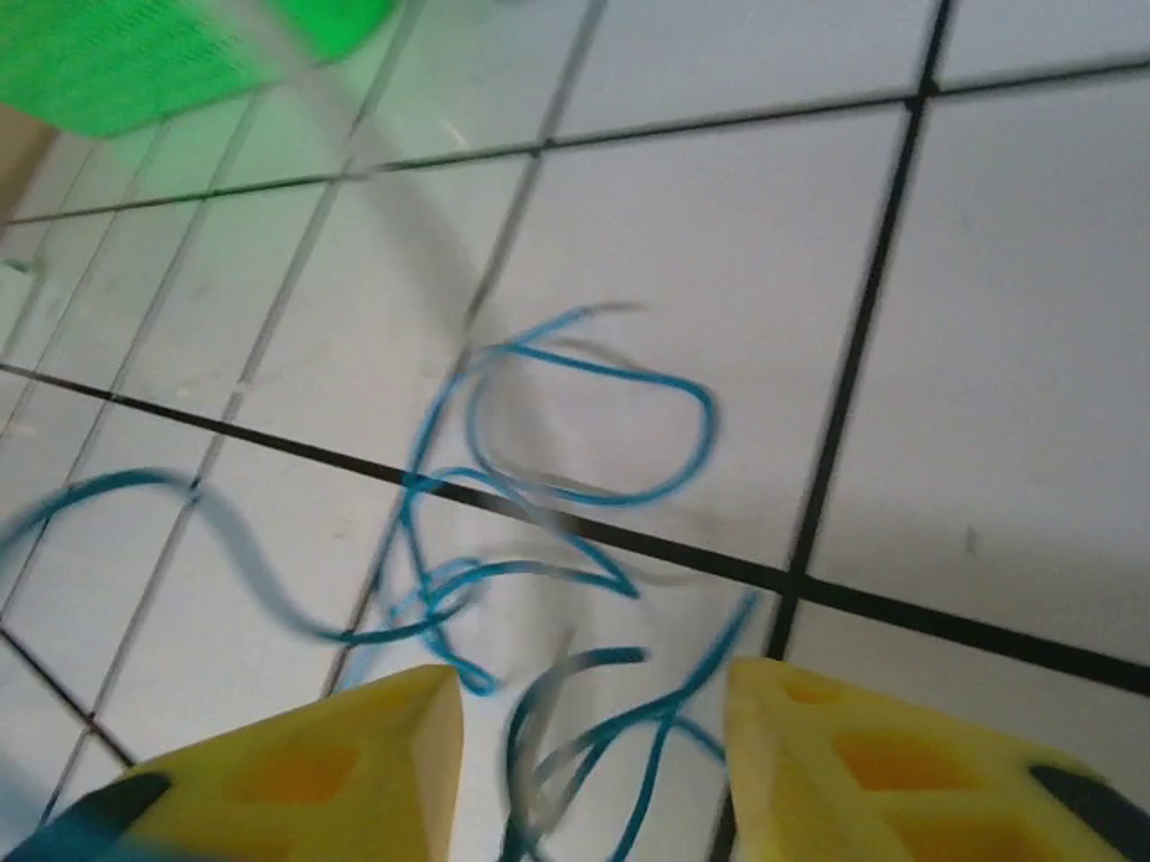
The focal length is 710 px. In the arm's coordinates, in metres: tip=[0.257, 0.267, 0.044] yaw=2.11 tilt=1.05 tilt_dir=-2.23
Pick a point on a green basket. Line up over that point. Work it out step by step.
Green basket: at (97, 67)
Going straight down, the gripper lands at: (701, 722)
Error right in the picture: about -0.248 m
Error up in the picture: about 0.294 m
Picture right, in the arm's axes = (cos(yaw), sin(yaw)) = (cos(2.11), sin(2.11)) = (-0.513, 0.858)
Picture up, in the arm's axes = (-sin(yaw), cos(yaw)) = (-0.858, -0.513)
Move = error right * picture right + error up * picture up = -0.248 * (-0.513, 0.858) + 0.294 * (-0.858, -0.513) = (-0.125, -0.364) m
Target = tip + move = (0.257, 0.267) + (-0.125, -0.364) = (0.132, -0.097) m
Length of the move = sqrt((-0.125)^2 + (-0.364)^2) = 0.385 m
Lined up to begin with (within 0.02 m)? 0.385 >= 0.02, so no
